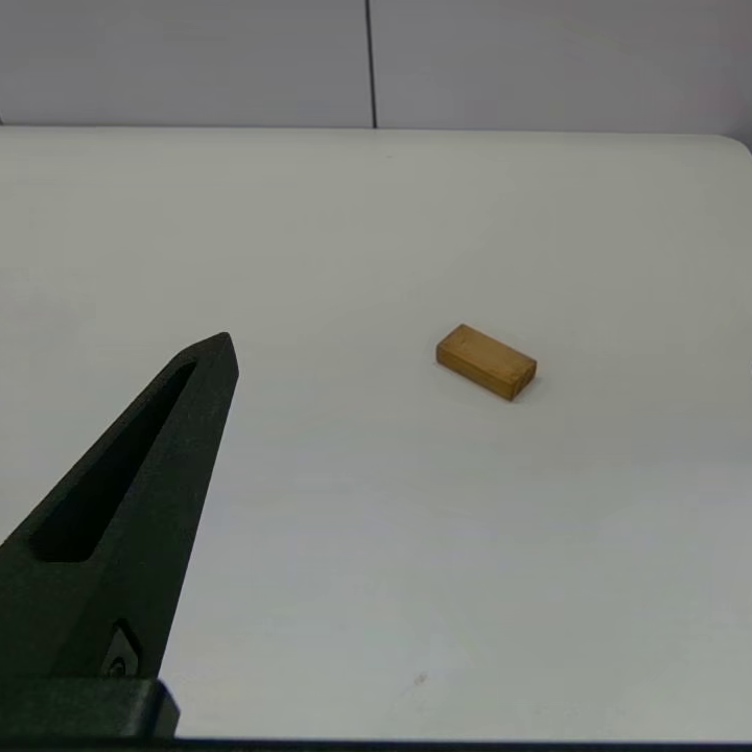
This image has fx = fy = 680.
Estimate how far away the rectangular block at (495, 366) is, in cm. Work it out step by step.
Actual size ≈ 6.3 cm
Edge pixels: (442, 339), (528, 383)
Apparent size = sqrt((528 - 442)^2 + (383 - 339)^2) = 97 px
Depth = focal length * actual size / apparent size = 680 * 6.3 / 97 = 44.2 cm
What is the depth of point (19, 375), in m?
0.44
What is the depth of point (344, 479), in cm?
38.1
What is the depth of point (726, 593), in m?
0.33
